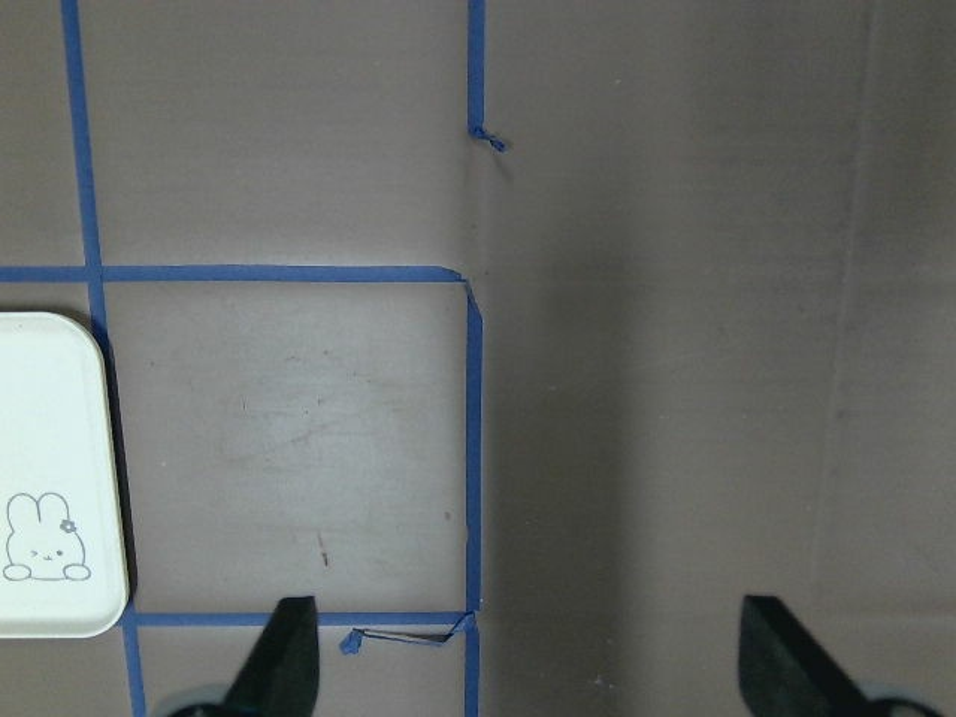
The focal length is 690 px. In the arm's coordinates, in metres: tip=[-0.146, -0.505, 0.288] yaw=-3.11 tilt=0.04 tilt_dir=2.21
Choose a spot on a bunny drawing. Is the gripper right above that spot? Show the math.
Bunny drawing: pixel (45, 545)
Going straight down, the gripper lands at: (493, 382)
Offset right in the image ≈ -0.307 m
Offset up in the image ≈ -0.105 m
Image right, in the arm's axes = (cos(yaw), sin(yaw)) = (cos(-3.11), sin(-3.11)) = (-1.000, -0.032)
Image up, in the arm's axes = (-sin(yaw), cos(yaw)) = (0.032, -1.000)
Move = offset right * image right + offset up * image up = -0.307 * (-1.000, -0.032) + (-0.105) * (0.032, -1.000) = (0.304, 0.115) m
Target = tip + move = (-0.146, -0.505) + (0.304, 0.115) = (0.158, -0.390) m
Distance to move = sqrt(0.304^2 + 0.115^2) = 0.325 m
Lined up (within 0.02 m)? 0.325 >= 0.02, so no
